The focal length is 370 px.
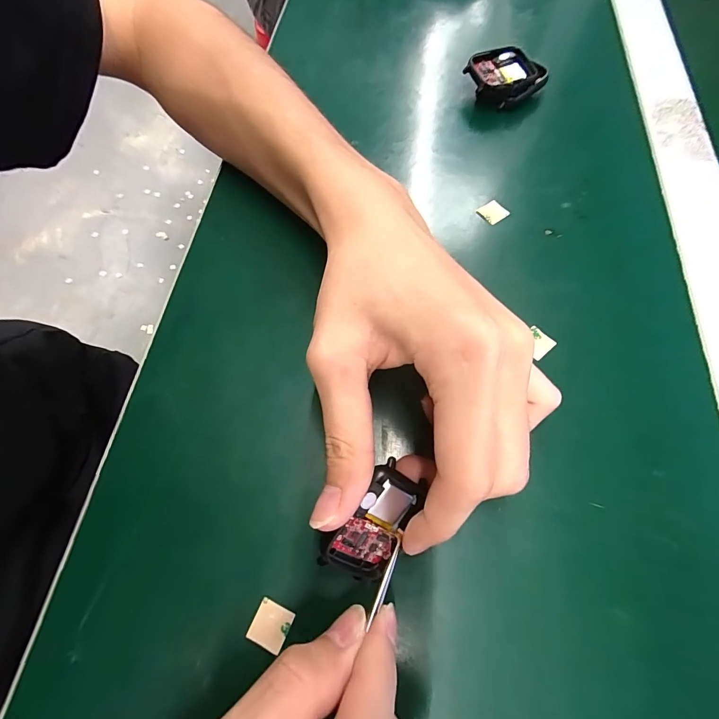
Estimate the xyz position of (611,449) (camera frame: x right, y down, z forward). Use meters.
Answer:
(0.119, 0.043, 0.173)

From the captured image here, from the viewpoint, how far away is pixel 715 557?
0.15 m

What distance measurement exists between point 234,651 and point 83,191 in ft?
5.40

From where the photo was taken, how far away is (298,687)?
11.1 centimetres

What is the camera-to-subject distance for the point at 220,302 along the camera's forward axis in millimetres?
219

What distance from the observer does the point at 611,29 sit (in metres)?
0.32

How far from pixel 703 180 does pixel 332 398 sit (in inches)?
11.06

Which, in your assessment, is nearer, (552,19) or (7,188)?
(552,19)

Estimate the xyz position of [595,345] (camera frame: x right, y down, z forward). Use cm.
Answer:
(12.6, -0.8, 19.5)

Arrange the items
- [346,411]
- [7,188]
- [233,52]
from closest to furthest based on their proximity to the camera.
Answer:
[346,411] → [233,52] → [7,188]

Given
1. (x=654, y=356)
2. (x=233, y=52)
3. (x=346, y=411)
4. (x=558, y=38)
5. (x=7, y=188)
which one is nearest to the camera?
(x=346, y=411)

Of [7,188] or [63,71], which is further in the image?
[7,188]

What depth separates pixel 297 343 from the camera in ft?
0.67

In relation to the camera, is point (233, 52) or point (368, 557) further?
point (233, 52)

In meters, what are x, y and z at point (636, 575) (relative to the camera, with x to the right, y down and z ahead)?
(0.117, 0.091, 0.154)

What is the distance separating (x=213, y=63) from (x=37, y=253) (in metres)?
1.37

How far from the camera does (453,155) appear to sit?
0.26 meters

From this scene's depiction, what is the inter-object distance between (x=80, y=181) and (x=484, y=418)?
1.74m

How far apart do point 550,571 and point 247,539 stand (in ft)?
0.44

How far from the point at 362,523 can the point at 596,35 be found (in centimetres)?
43.2

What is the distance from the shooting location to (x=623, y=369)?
189 millimetres

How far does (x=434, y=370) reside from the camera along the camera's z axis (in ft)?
0.40

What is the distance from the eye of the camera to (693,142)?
0.25m
